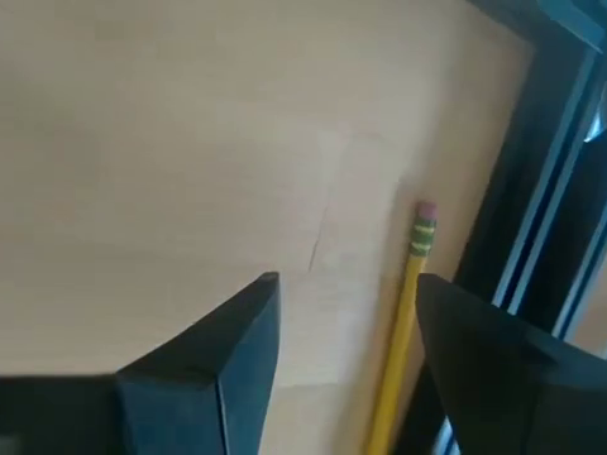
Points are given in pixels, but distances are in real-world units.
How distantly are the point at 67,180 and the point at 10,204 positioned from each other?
0.01 metres

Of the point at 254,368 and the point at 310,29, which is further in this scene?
the point at 310,29

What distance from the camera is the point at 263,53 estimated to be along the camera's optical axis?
10.7cm

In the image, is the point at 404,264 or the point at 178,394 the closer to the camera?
the point at 178,394

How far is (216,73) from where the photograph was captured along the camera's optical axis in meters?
0.10

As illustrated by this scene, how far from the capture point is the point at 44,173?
9.4 centimetres

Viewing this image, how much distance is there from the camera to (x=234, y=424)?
0.06 m

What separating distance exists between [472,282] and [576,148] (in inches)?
2.54

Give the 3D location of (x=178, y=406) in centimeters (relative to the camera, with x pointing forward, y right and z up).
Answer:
(4.4, -1.3, -1.9)

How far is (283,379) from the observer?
0.467 ft

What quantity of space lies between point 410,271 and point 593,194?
94 millimetres

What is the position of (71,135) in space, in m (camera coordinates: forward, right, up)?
(0.095, -0.053, 0.021)

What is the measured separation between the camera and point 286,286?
132mm

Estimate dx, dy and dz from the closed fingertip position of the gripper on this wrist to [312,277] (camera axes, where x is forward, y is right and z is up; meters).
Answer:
(0.026, -0.011, 0.002)

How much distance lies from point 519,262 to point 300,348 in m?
0.10

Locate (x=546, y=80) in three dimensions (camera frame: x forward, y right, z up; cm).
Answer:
(15.1, 9.2, 5.5)

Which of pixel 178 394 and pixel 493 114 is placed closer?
pixel 178 394

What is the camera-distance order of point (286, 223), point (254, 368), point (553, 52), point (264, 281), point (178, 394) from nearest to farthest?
point (178, 394), point (254, 368), point (264, 281), point (286, 223), point (553, 52)

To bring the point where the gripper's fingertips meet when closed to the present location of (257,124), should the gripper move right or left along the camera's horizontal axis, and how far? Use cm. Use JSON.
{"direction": "left", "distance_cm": 2.6}

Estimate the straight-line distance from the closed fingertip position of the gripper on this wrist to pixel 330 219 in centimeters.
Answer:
3.2

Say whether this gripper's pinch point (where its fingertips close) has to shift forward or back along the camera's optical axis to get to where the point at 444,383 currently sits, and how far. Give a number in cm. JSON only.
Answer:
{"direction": "back", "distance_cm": 1.9}

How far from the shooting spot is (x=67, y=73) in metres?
0.09

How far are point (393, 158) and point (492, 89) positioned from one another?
0.157 ft

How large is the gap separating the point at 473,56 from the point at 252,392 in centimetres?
12.8

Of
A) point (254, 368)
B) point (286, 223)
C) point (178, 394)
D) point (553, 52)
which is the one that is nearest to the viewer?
point (178, 394)

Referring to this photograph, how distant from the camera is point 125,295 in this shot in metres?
0.11

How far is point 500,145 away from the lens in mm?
155
